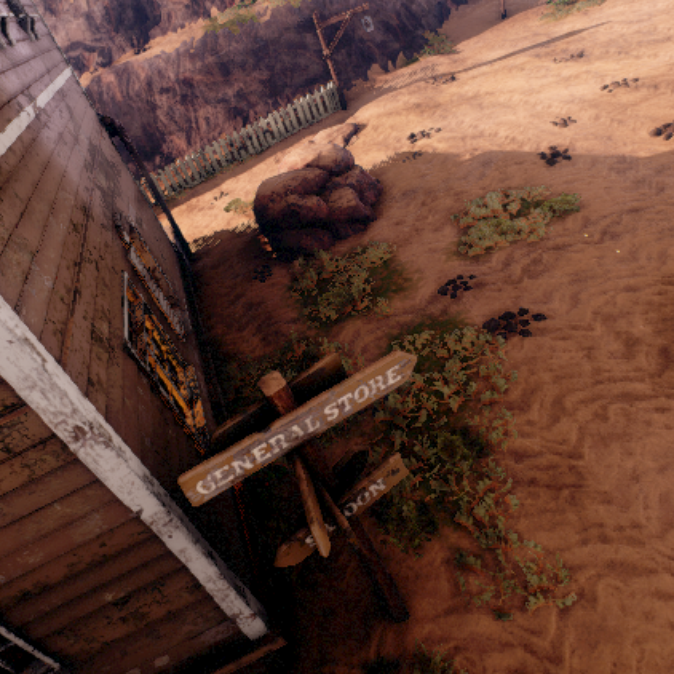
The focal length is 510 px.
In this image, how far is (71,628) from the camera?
358cm

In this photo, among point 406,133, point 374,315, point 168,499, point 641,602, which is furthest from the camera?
point 406,133

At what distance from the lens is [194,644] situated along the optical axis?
4193 mm

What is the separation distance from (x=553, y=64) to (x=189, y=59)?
39.2 feet

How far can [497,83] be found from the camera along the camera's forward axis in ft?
47.6

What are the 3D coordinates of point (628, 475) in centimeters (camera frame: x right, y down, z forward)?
(282, 133, 563)

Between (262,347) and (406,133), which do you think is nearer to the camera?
(262,347)

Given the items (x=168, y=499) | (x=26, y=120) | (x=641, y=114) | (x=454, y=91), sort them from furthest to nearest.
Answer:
(x=454, y=91), (x=641, y=114), (x=26, y=120), (x=168, y=499)

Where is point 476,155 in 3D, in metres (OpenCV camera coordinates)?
(3.05, -4.10, 11.71)

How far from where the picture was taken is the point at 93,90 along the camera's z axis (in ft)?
58.7

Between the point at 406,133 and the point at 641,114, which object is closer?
the point at 641,114

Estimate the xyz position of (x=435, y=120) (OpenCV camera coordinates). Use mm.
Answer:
(2583, -5908, 13930)

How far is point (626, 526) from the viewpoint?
5.29 meters

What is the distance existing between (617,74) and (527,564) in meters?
12.0

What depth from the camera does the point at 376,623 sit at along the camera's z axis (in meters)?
5.20

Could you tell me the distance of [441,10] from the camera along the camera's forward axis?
21.7m

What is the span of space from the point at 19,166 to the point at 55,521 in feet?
8.36

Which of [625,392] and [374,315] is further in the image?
[374,315]

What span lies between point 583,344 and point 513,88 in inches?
383

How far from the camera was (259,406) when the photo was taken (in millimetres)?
3309

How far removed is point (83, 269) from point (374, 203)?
8.48 meters

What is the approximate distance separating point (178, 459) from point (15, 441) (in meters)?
1.58

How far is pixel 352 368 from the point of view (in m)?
7.75
